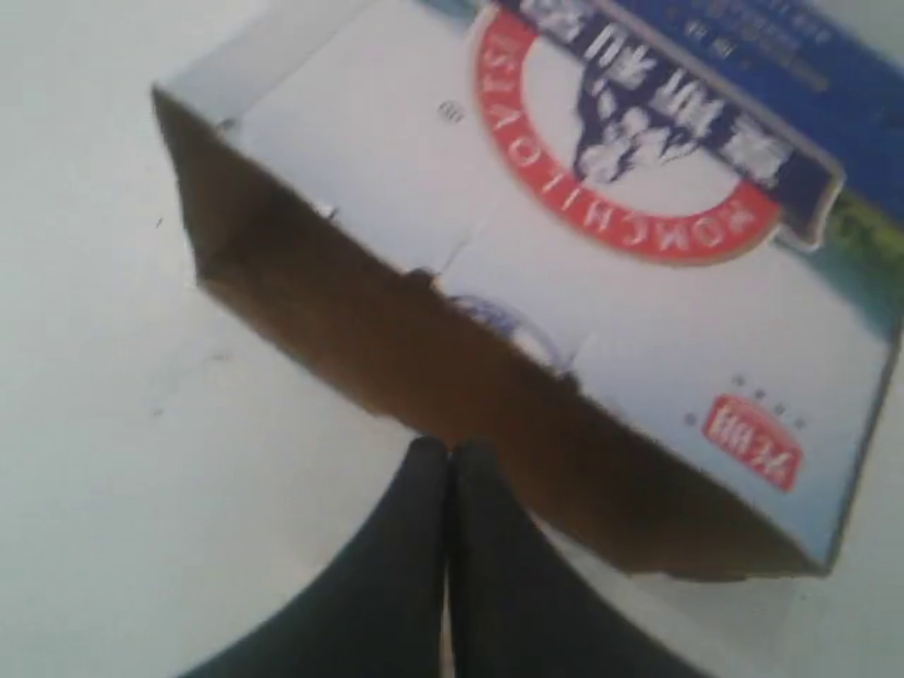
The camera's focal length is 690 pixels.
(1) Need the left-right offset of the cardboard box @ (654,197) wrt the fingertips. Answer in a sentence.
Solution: The lateral shift required before the jaws line up with the cardboard box is 6.9 centimetres to the right.
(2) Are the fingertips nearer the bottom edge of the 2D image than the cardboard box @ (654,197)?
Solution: Yes.
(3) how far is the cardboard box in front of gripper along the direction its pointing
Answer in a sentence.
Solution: The fingertips would draw even with the cardboard box after a forward move of 12.6 centimetres.
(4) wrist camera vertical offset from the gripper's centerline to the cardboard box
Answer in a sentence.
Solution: Looking through the wrist camera, the vertical separation between the gripper's forward line and the cardboard box is 2.6 centimetres up.
